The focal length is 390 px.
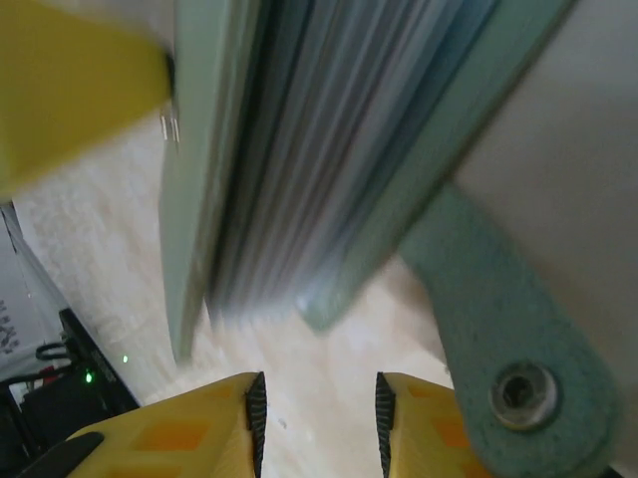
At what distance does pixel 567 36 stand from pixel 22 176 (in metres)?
0.09

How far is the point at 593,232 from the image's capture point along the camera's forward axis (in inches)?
2.63

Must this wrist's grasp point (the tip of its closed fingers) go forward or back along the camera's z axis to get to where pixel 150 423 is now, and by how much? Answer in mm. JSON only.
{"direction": "back", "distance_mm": 24}

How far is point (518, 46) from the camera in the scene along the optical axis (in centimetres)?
6.5

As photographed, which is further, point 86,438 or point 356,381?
point 356,381

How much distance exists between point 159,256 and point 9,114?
0.15 metres

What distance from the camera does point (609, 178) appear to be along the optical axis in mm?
63

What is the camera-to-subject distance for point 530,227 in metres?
0.07

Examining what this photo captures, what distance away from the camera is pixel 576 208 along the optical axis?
67 mm

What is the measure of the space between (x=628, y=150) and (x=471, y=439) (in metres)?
0.05

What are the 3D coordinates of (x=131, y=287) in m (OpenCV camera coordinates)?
(-0.121, 0.028, 0.251)

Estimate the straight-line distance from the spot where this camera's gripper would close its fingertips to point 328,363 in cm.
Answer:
3.9

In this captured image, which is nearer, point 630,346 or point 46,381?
point 630,346

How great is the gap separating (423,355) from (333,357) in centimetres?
3.6

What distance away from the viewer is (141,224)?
0.20m

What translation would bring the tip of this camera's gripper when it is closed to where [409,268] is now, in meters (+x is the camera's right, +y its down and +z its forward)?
(0.021, -0.029, 0.000)

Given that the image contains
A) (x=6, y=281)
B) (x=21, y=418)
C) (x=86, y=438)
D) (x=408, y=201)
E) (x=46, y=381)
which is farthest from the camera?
(x=6, y=281)

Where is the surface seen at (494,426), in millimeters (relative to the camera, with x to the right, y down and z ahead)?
(27, 28, 60)

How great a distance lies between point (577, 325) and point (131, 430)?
0.08m

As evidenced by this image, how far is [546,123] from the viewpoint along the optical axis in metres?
0.07

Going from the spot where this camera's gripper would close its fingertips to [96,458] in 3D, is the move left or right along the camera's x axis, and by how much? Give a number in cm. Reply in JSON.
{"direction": "left", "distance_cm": 3.4}

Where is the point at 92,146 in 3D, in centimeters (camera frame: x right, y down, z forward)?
(-4.1, -1.8, 7.1)

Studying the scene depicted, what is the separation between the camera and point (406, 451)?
6.9cm

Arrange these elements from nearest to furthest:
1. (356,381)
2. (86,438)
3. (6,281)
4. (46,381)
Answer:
(86,438) → (356,381) → (46,381) → (6,281)

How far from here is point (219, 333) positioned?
182 millimetres

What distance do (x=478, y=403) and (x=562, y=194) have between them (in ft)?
0.13
